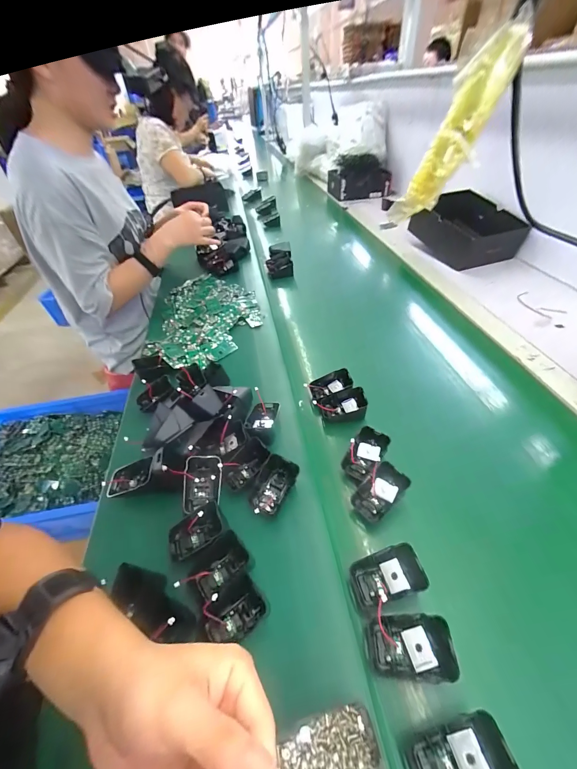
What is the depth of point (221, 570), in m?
0.334
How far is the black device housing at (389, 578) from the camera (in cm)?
31.4
